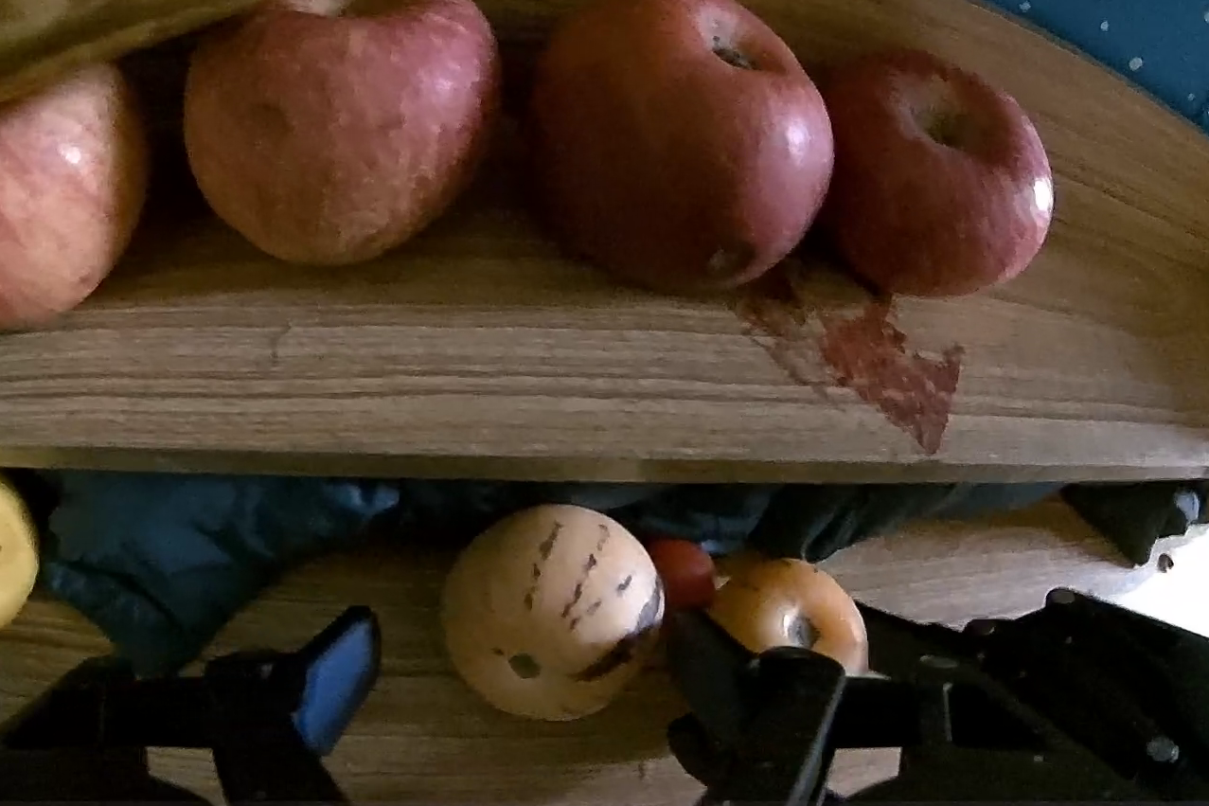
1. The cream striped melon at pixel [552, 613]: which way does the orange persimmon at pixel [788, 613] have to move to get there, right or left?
left
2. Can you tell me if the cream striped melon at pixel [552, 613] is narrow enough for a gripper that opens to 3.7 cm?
No.
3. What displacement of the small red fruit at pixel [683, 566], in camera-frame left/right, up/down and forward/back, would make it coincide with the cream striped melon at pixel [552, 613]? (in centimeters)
left 3.6, then down 0.3, then back 3.7
